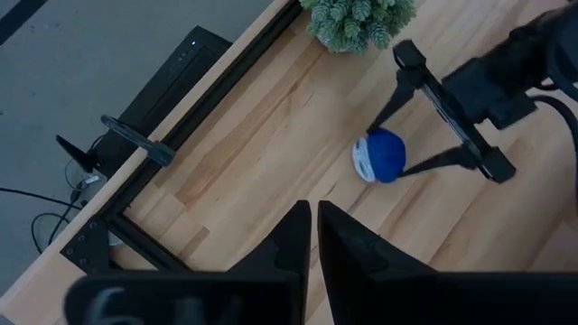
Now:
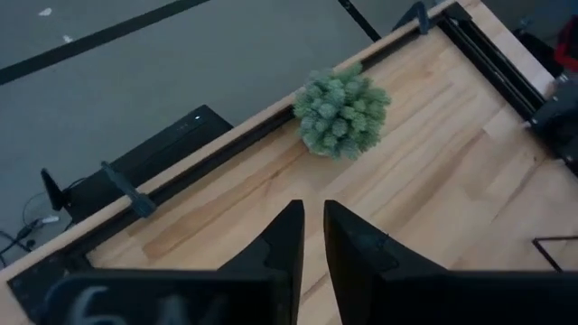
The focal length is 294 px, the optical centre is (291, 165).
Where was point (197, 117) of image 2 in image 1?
[193, 43]
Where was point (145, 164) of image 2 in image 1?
[156, 108]
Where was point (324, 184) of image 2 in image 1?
[351, 86]
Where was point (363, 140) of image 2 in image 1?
[393, 19]
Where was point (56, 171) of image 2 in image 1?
[77, 133]
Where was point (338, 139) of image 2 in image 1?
[361, 25]
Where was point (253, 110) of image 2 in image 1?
[252, 20]
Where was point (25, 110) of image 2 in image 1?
[22, 79]
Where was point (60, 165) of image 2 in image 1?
[78, 127]
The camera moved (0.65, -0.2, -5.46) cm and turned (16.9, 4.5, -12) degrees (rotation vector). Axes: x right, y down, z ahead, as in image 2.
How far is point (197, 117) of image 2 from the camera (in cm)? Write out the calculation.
In image 1: (193, 43)
Lens distortion: small
Without the rotation = (193, 43) rotated by (-16.9, -4.5, 12) degrees = (193, 115)
Parallax in x = 193 - 197 = -4 px, too small to triangulate
Estimated depth ≈ 88.4 cm
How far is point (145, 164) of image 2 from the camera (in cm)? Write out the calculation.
In image 1: (156, 108)
Lens distortion: small
Without the rotation = (156, 108) rotated by (-16.9, -4.5, 12) degrees = (137, 165)
Parallax in x = 137 - 145 = -8 px, too small to triangulate
Estimated depth ≈ 79.8 cm
